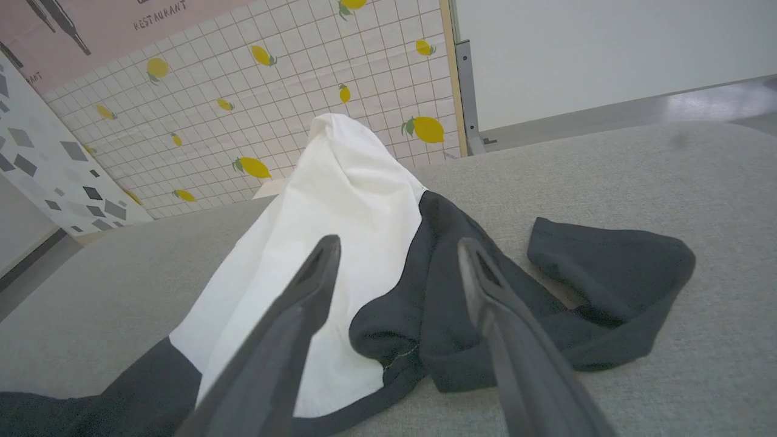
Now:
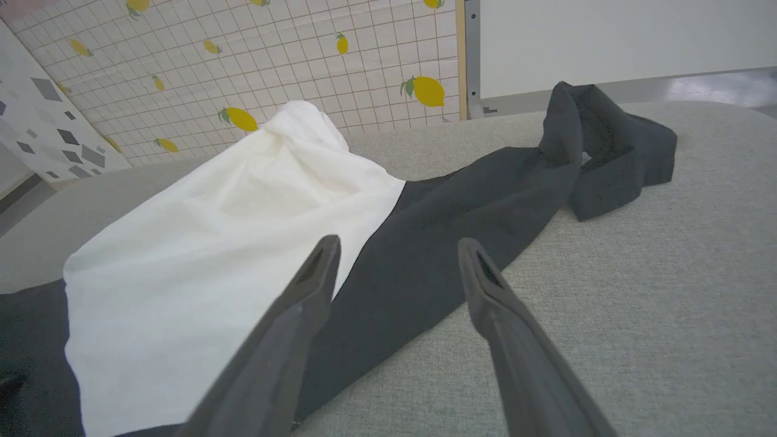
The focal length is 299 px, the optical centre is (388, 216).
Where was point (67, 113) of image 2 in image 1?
[92, 171]
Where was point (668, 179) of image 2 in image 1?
[658, 203]
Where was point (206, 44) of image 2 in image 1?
[220, 102]
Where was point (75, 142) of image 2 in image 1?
[99, 197]
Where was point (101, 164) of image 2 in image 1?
[122, 216]
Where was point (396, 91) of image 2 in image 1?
[397, 131]
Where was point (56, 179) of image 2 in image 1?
[80, 233]
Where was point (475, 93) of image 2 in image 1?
[473, 127]
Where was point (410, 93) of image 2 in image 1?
[411, 132]
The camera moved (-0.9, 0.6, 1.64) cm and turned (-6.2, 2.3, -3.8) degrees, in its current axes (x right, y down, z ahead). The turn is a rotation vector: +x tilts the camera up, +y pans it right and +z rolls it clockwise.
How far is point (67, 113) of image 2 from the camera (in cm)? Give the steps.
Same point in image 1: (92, 171)
Lens distortion: too large to triangulate
Estimated depth ≈ 98.1 cm
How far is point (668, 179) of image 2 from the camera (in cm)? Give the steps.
Same point in image 1: (658, 203)
Lens distortion: too large to triangulate
Estimated depth ≈ 24.0 cm
